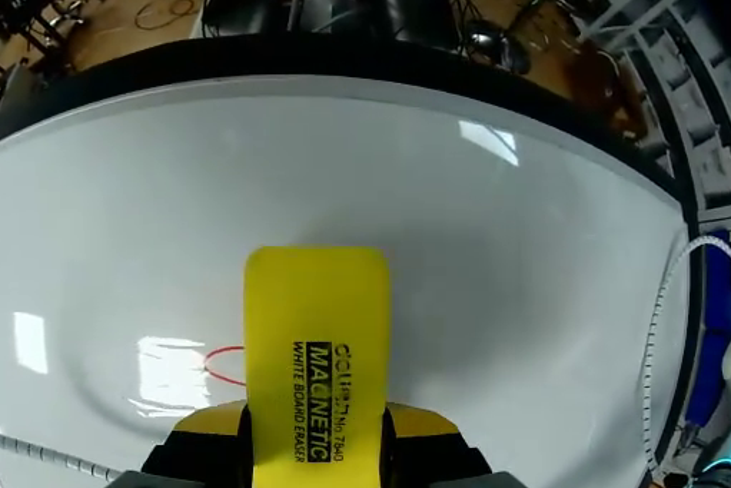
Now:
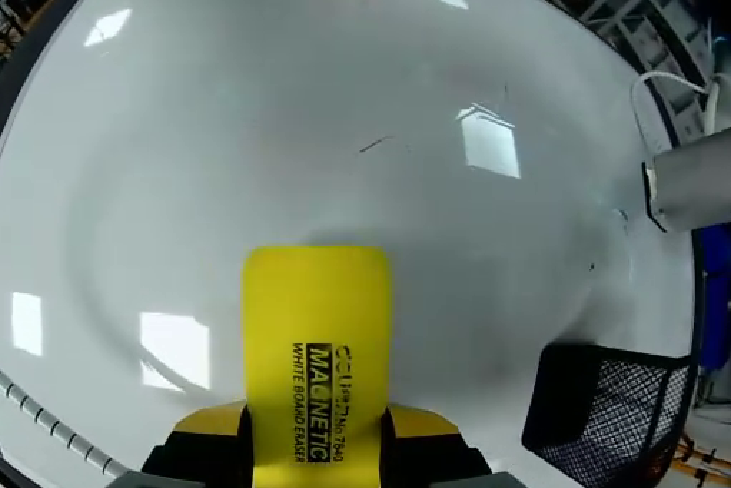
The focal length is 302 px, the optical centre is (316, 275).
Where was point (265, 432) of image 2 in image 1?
moved
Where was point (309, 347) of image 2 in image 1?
moved
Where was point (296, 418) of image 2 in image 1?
moved
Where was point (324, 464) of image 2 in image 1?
moved
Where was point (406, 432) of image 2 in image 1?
on the gripper
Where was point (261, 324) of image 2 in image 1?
moved
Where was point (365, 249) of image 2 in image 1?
moved
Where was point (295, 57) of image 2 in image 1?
hidden
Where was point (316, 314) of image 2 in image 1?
moved
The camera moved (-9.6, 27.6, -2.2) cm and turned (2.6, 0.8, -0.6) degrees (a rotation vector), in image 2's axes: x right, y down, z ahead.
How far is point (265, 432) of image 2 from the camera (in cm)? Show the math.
In image 1: it moved, so can't triangulate
Estimated depth: about 8.9 cm
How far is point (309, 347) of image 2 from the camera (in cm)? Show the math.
In image 1: it moved, so can't triangulate
Estimated depth: about 9.2 cm
